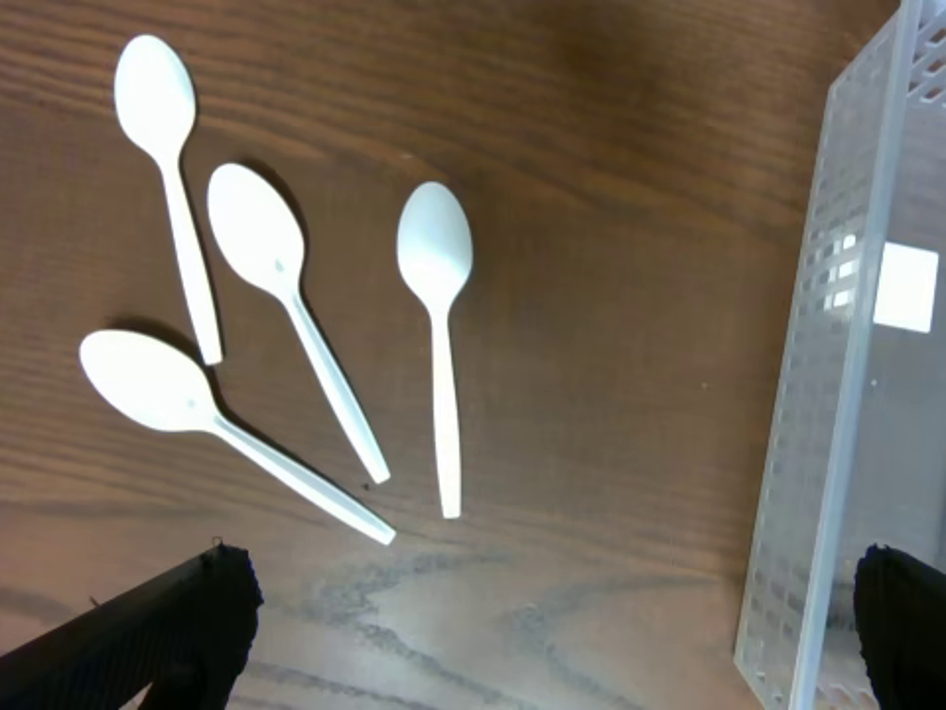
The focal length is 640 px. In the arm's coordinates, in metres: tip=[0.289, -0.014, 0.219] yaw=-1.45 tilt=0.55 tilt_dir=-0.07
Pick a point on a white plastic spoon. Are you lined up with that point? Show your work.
White plastic spoon: at (257, 229)
Going straight down, the gripper lands at: (494, 459)
Error right in the picture: about -0.117 m
Error up in the picture: about 0.112 m
Picture right, in the arm's axes = (cos(yaw), sin(yaw)) = (cos(-1.45), sin(-1.45)) = (0.121, -0.993)
Picture up, in the arm's axes = (-sin(yaw), cos(yaw)) = (0.993, 0.121)
Move = error right * picture right + error up * picture up = -0.117 * (0.121, -0.993) + 0.112 * (0.993, 0.121) = (0.097, 0.130) m
New position = tip + move = (0.289, -0.014) + (0.097, 0.130) = (0.386, 0.116) m
Distance to move = sqrt(0.097^2 + 0.130^2) = 0.162 m
Lined up (within 0.02 m)? 0.162 >= 0.02, so no
